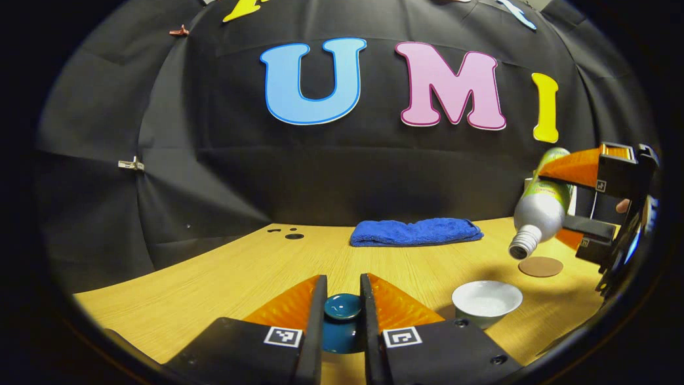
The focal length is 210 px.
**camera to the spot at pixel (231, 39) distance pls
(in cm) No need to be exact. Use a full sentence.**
The distance between the lens and the spot at pixel (231, 39) is 50 centimeters.

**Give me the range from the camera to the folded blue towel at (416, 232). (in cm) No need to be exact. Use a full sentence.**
The camera sees the folded blue towel at (416, 232) at a depth of 56 centimeters.

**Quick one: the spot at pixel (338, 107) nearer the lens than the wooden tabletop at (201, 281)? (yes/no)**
No

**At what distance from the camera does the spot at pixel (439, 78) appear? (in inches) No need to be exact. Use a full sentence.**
The camera sees the spot at pixel (439, 78) at a depth of 20 inches.

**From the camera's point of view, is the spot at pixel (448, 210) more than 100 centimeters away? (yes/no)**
No

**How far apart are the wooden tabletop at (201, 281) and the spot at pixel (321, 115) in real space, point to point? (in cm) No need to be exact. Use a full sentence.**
The actual distance between the wooden tabletop at (201, 281) and the spot at pixel (321, 115) is close to 56 centimeters.

